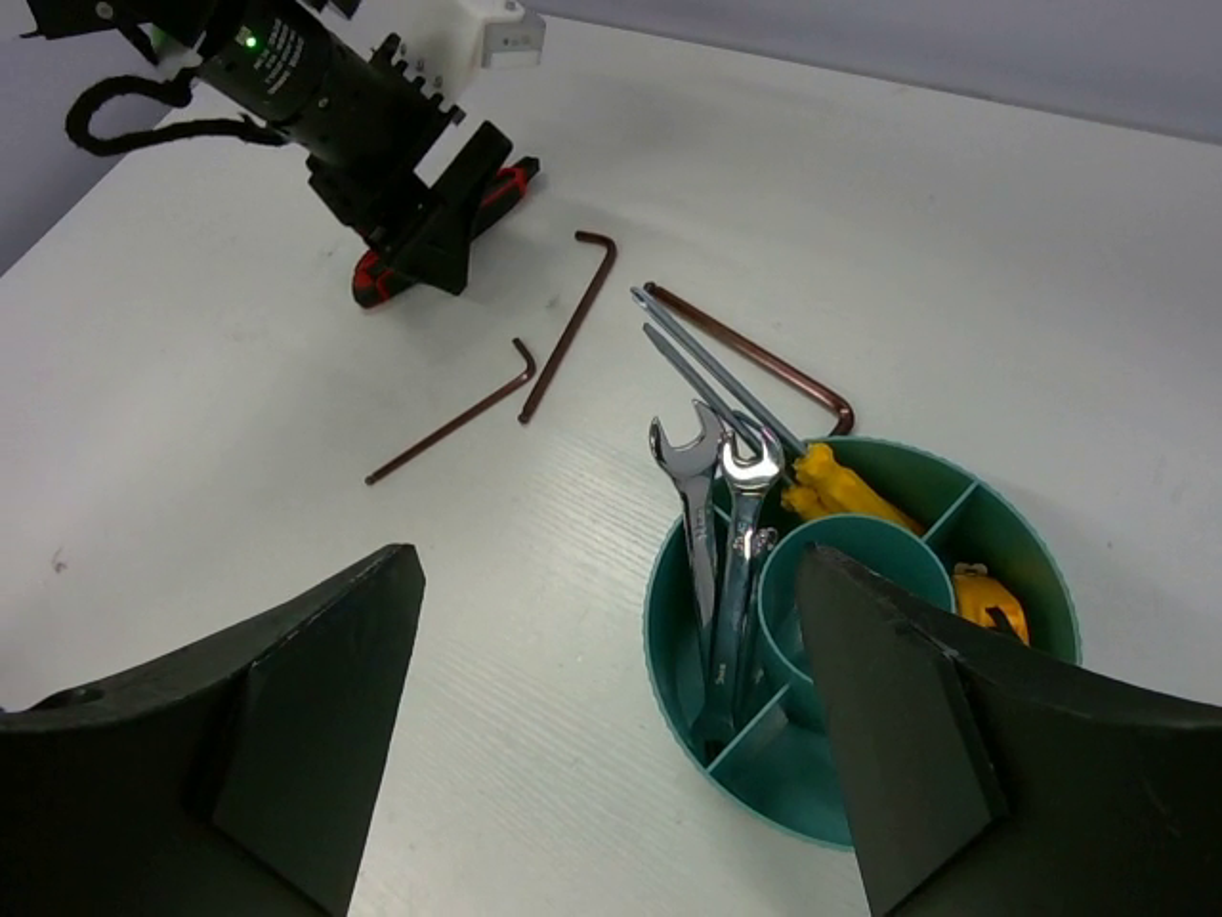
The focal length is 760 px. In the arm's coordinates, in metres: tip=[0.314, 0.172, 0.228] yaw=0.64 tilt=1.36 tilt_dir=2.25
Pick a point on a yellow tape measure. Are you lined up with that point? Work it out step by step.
Yellow tape measure: pixel (986, 597)
Spot straight below the gripper: (698, 715)
Gap right in the picture ~ 0.110 m
Gap up in the picture ~ 0.032 m
Picture right, in the arm's axes = (cos(yaw), sin(yaw)) = (cos(0.64), sin(0.64)) = (0.802, 0.597)
Picture up, in the arm's axes = (-sin(yaw), cos(yaw)) = (-0.597, 0.802)
Move = gap right * picture right + gap up * picture up = 0.110 * (0.802, 0.597) + 0.032 * (-0.597, 0.802) = (0.069, 0.091) m
Goal = tip + move = (0.314, 0.172) + (0.069, 0.091) = (0.383, 0.263) m
Distance to move = sqrt(0.069**2 + 0.091**2) = 0.114 m
Lined up (within 0.02 m)? 0.114 >= 0.02, so no
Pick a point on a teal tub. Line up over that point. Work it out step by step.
Teal tub: pixel (669, 669)
Spot straight below the gripper: (698, 715)
Gap right in the picture ~ -0.009 m
Gap up in the picture ~ 0.016 m
Picture right, in the arm's axes = (cos(yaw), sin(yaw)) = (cos(0.64), sin(0.64)) = (0.802, 0.597)
Picture up, in the arm's axes = (-sin(yaw), cos(yaw)) = (-0.597, 0.802)
Move = gap right * picture right + gap up * picture up = -0.009 * (0.802, 0.597) + 0.016 * (-0.597, 0.802) = (-0.017, 0.007) m
Goal = tip + move = (0.314, 0.172) + (-0.017, 0.007) = (0.297, 0.179) m
Distance to move = sqrt((-0.017)**2 + 0.007**2) = 0.018 m
Lined up before moving (within 0.02 m)? 0.018 < 0.02, so yes
